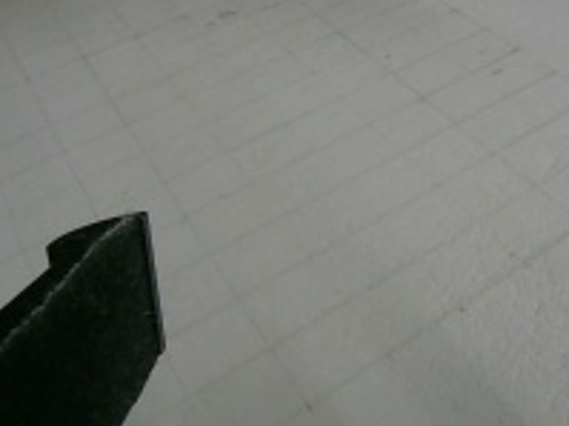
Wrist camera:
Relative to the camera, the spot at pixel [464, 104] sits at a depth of 0.219 meters.
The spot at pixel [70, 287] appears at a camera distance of 0.076 meters.
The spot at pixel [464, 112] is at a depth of 0.216 meters.
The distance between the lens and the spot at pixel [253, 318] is 0.173 meters.
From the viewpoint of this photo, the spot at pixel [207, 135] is 0.231 meters away.
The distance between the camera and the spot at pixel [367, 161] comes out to 0.207 meters.
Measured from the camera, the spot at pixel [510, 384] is 0.145 meters away.
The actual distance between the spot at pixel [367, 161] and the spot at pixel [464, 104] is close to 0.045 meters.
